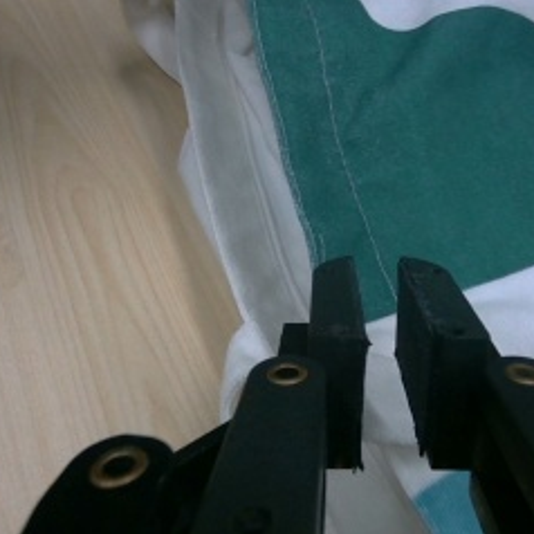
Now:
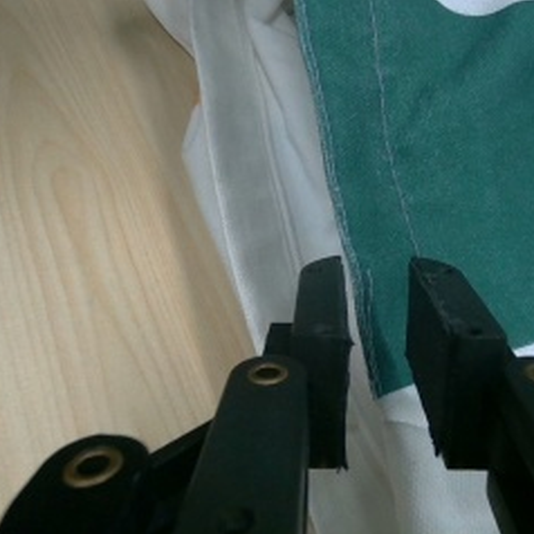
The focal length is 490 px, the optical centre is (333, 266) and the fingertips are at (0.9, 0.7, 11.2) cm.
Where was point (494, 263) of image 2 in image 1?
[433, 228]
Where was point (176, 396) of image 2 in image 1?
[180, 366]
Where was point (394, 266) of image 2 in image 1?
[344, 232]
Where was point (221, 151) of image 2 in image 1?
[206, 159]
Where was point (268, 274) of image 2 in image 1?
[251, 257]
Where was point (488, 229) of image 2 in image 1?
[426, 201]
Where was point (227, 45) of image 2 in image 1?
[211, 75]
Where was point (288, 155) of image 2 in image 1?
[266, 160]
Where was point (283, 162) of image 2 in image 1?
[263, 166]
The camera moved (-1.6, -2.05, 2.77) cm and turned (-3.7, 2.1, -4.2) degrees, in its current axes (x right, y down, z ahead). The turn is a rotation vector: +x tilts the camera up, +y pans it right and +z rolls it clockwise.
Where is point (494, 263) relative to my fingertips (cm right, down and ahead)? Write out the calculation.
In image 1: (433, 228)
Lens distortion: small
Without the rotation = (433, 228) rotated by (3.7, -2.1, 4.2) degrees = (419, 203)
Shift in x = 419 − 494 = -75 px
Pixels from centre = 419 − 333 = 86 px
Depth = (focal length × move right − pixels from centre × move ahead) ÷ shift = (490 × (-1.6) − 86 × 2.77) ÷ (-75) = (-784 − 238.22) ÷ (-75) = -1022.22 ÷ (-75) = 13.6 cm
Right of the camera = (x − centre x) × depth ÷ focal length = (494 − 333) × 13.6 ÷ 490 = 4.5 cm
Down from the camera = (y − centre y) × depth ÷ focal length = (263 − 266) × 13.6 ÷ 490 = -0.1 cm
Offset = (right, down, depth) − fingertips = (4.5, -0.1, 13.6) − (0.9, 0.7, 11.2) = (3.6, -0.8, 2.4) cm
Would the fingertips close on that exact spot? no
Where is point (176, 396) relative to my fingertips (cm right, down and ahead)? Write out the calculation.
In image 1: (180, 366)
Lens distortion: small
Without the rotation = (180, 366) rotated by (3.7, -2.1, 4.2) degrees = (156, 322)
Shift in y = 322 − 396 = -74 px
Pixels from centre = 322 − 266 = 56 px
Depth = (focal length × move down − pixels from centre × move ahead) ÷ shift = (490 × (-2.05) − 56 × 2.77) ÷ (-74) = (-1004.5 − 155.12) ÷ (-74) = -1159.62 ÷ (-74) = 15.7 cm
Right of the camera = (x − centre x) × depth ÷ focal length = (176 − 333) × 15.7 ÷ 490 = -5.0 cm
Down from the camera = (y − centre y) × depth ÷ focal length = (396 − 266) × 15.7 ÷ 490 = 4.2 cm
Offset = (right, down, depth) − fingertips = (-5.0, 4.2, 15.7) − (0.9, 0.7, 11.2) = (-5.9, 3.5, 4.5) cm
Would the fingertips close on that exact spot? no
